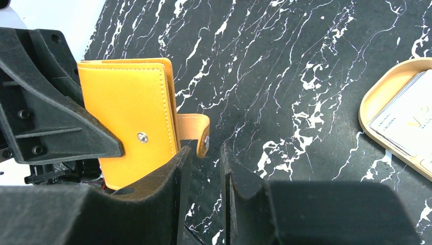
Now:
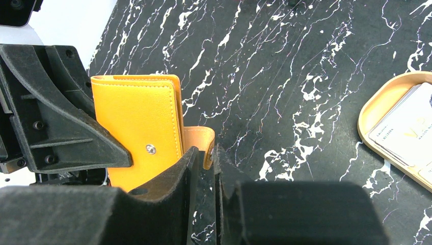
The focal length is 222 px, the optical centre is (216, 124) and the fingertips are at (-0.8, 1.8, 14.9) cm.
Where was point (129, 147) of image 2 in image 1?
[119, 136]
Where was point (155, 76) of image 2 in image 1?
[145, 60]
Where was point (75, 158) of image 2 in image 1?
[64, 148]
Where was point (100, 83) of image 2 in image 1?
[87, 67]
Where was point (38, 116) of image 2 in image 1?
[23, 104]
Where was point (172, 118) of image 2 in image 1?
[163, 104]
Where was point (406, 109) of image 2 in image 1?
[409, 97]
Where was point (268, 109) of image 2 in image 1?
[266, 99]
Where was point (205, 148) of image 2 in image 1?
[200, 136]
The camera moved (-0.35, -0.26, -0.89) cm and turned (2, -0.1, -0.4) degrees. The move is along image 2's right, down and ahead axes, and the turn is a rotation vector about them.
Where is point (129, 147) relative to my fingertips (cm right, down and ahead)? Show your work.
In image 1: (119, 136)
Lens distortion: small
Without the rotation = (119, 136) rotated by (-2, 0.1, 0.4) degrees = (119, 143)
Parallax in x = 119 - 129 = -10 px
Pixels from centre = 119 - 216 = -97 px
Depth = (focal length × move right - pixels from centre × move ahead) / parallax = (222 × (-0.35) - (-97) × (-0.89)) / (-10) = (-77.7 - 86.33) / (-10) = -164.03 / (-10) = 16.4 cm
Right of the camera = (x - centre x) × depth / focal length = (129 - 216) × 16.4 / 222 = -6.4 cm
Down from the camera = (y - centre y) × depth / focal length = (147 - 124) × 16.4 / 222 = 1.7 cm
Offset = (right, down, depth) - fingertips = (-6.4, 1.7, 16.4) - (-0.8, 1.8, 14.9) = (-5.6, -0.1, 1.5) cm
Would closing now pinch that exact spot? no
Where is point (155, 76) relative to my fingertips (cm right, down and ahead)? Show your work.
In image 1: (145, 60)
Lens distortion: small
Without the rotation = (145, 60) rotated by (-2, 0.1, 0.4) degrees = (147, 68)
Parallax in x = 147 - 155 = -8 px, too small to triangulate
Depth ≈ 15.3 cm
Right of the camera = (x - centre x) × depth / focal length = (155 - 216) × 15.3 / 222 = -4.2 cm
Down from the camera = (y - centre y) × depth / focal length = (76 - 124) × 15.3 / 222 = -3.3 cm
Offset = (right, down, depth) - fingertips = (-4.2, -3.3, 15.3) - (-0.8, 1.8, 14.9) = (-3.4, -5.1, 0.4) cm
Would closing now pinch that exact spot? no
